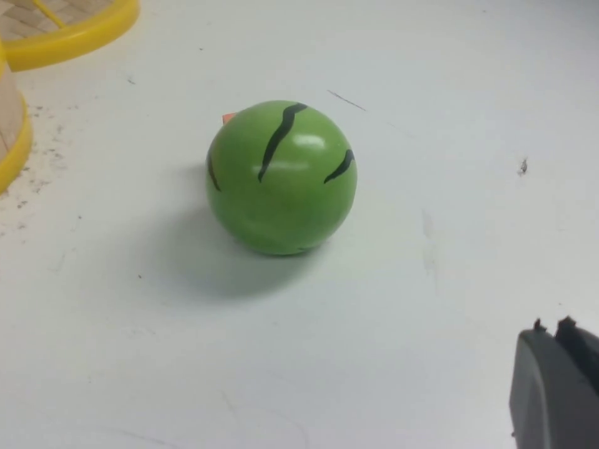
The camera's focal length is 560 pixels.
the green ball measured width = 71 mm.
